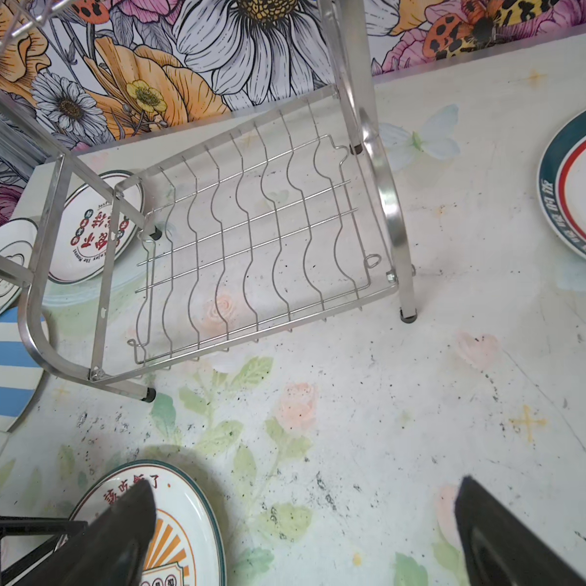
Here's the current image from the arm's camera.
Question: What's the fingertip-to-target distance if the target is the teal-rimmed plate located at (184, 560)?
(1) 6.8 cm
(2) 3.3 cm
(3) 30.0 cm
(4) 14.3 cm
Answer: 3

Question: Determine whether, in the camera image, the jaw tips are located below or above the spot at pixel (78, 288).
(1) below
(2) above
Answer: 1

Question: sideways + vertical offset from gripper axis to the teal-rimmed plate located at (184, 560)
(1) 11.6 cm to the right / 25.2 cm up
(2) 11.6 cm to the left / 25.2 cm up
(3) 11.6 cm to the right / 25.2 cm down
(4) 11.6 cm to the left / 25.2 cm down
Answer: 4

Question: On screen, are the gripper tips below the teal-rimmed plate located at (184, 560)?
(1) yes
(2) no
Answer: 2

